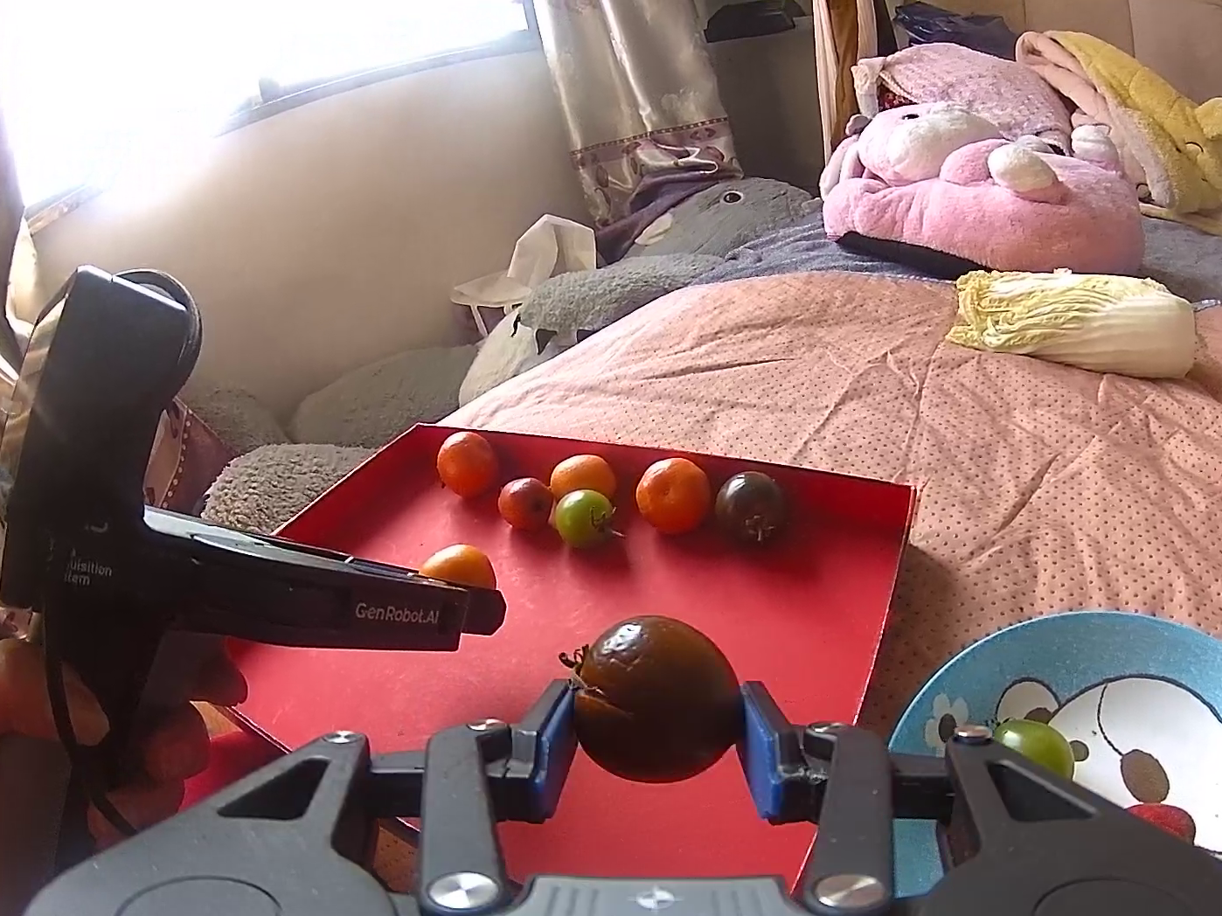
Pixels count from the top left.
Along the camera's axes, how far is it from the green tomato seen at 583,514 to the red tray seen at 797,613 in each of left/right, up/down and forward/back? -> 10.1 cm to the right, 4.6 cm down, 4.3 cm back.
Is a finger opening of 2 cm wide enough for the green tomato seen at 583,514? -> No.
Is the blue plate seen at 1171,715 to the right of the green tomato seen at 583,514 or to the left of it, in the image? -> Right.
Moving the dark brown-green tomato seen at 661,696 horizontally to reach the blue plate seen at 1171,715: right or left? -> Right.
To reach the green tomato seen at 583,514, which vertical direction in the picture must the dark brown-green tomato seen at 661,696 travel? -> Up.
